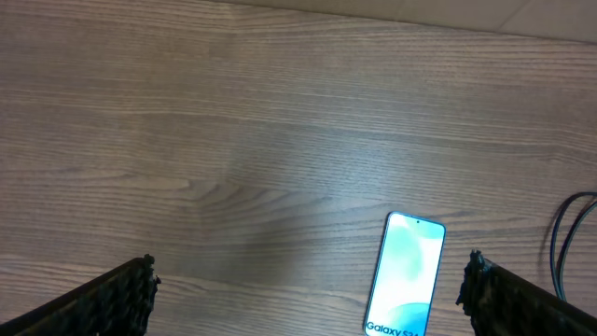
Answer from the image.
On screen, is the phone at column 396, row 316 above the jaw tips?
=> No.
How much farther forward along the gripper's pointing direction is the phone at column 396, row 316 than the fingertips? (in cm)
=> 18.5 centimeters.
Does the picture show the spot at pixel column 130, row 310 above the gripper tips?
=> No.
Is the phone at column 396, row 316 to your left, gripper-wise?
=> No.
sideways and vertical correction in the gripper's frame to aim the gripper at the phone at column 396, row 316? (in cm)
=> 12.1 centimeters right, then 25.8 centimeters down.
